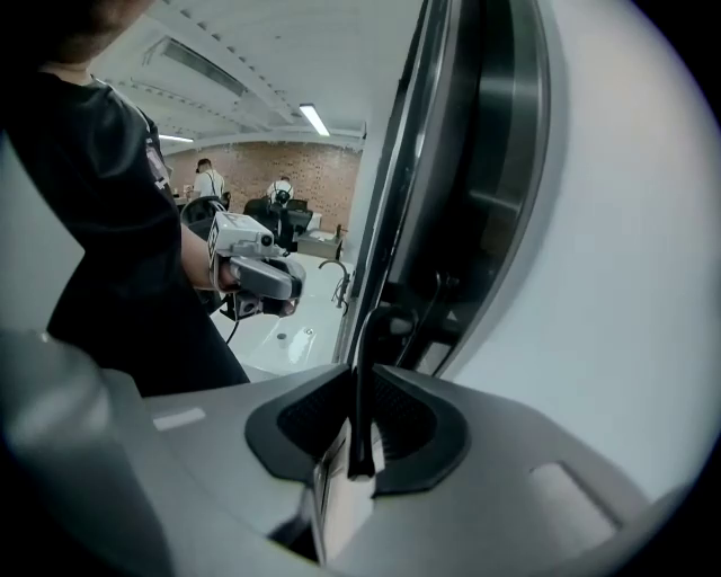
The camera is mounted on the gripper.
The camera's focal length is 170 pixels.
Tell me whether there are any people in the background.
Yes, two people.

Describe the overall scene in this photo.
A wide, fisheye view from a gripper shows an indoor room with a person in dark clothes standing on the left, holding a grey and white handheld device. Behind them is a white sink with a curved tap, and further back two people are near desks in front of a brick wall. Part of the grey gripper fills the bottom of the view, with a dark, glossy panel and a pale wall on the right.

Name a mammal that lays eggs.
The platypus.

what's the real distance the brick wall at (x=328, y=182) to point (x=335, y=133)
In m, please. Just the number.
1.16

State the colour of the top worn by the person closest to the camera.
Black.

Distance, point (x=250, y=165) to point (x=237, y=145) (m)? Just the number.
0.80

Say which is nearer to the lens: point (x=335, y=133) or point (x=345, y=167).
point (x=335, y=133)

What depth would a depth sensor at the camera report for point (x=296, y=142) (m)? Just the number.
3.37

